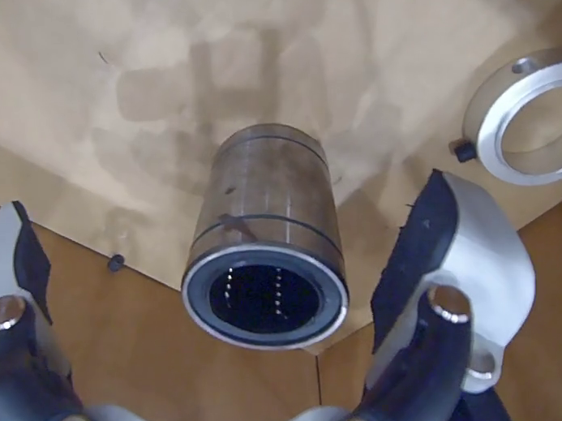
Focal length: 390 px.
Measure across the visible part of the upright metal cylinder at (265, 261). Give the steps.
Real size ≈ 8.3 cm
Edge pixels: (265, 123), (265, 349)
Size in pixels = 349 − 123 = 226 px
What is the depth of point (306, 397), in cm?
22.7
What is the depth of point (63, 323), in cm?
17.8
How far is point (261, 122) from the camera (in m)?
0.156
